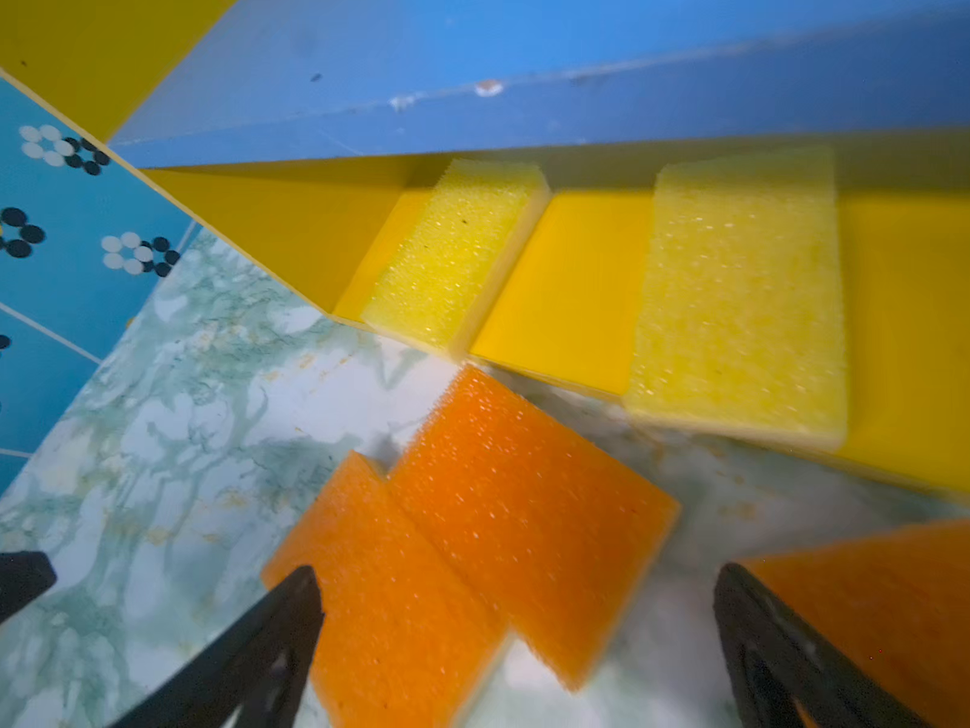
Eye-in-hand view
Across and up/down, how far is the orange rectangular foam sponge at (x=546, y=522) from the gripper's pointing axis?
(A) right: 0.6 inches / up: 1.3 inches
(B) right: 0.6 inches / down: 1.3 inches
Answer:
B
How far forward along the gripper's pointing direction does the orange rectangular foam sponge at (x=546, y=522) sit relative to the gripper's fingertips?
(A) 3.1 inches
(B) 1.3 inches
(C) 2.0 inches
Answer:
C
